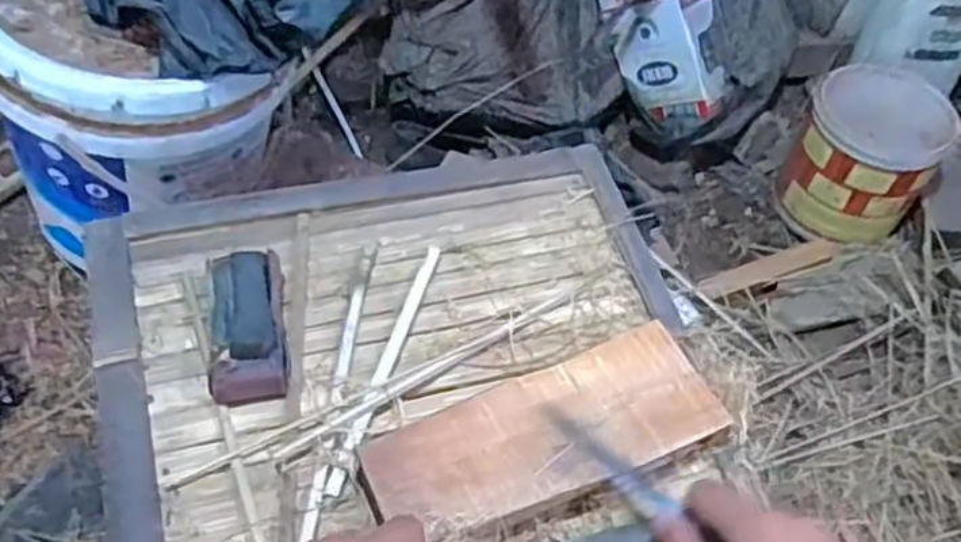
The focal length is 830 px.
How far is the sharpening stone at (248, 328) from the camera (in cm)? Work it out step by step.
Edge pixels: (248, 250), (248, 404)
Actual span ≈ 10.0 cm
Span in the image = 404 − 250 = 154 px
Depth = focal length × actual span ÷ span in the image = 830 × 10.0 ÷ 154 = 53.9 cm
